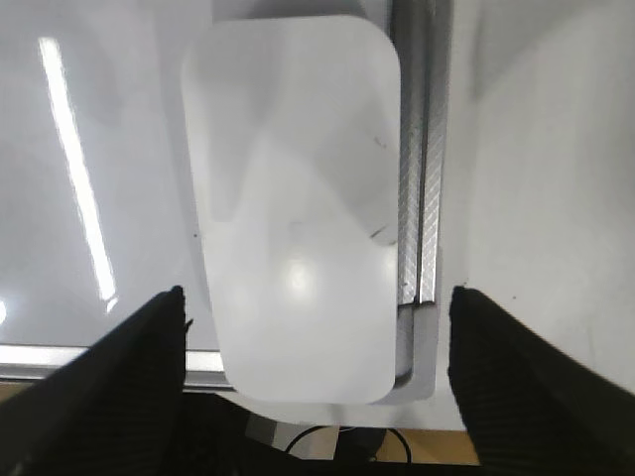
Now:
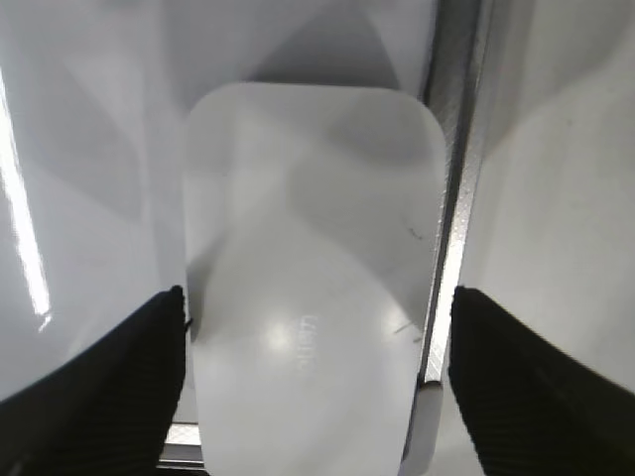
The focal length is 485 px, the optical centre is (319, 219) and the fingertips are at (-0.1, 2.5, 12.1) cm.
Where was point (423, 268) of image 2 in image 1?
[390, 173]
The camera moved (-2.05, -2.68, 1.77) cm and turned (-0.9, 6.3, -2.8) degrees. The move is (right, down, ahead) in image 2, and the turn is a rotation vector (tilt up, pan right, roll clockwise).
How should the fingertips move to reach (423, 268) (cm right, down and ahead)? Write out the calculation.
Same point in image 1: (390, 173)
Lens distortion: small
Without the rotation = (390, 173) rotated by (0.9, -6.3, 2.8) degrees = (339, 168)
Shift in y = 168 - 268 = -100 px
Pixels from centre = 168 - 219 = -51 px
Depth = (focal length * move down - pixels from centre * move ahead) / shift = (485 * (-2.68) - (-51) * 1.77) / (-100) = (-1299.8 - (-90.27)) / (-100) = -1209.53 / (-100) = 12.1 cm
Right of the camera = (x - centre x) * depth / focal length = (423 - 319) * 12.1 / 485 = 2.6 cm
Down from the camera = (y - centre y) * depth / focal length = (268 - 219) * 12.1 / 485 = 1.2 cm
From the fingertips = (right, down, depth) - fingertips = (2.6, 1.2, 12.1) - (-0.1, 2.5, 12.1) = (2.7, -1.3, 0.0) cm
Is that point where the fingertips would close? maybe
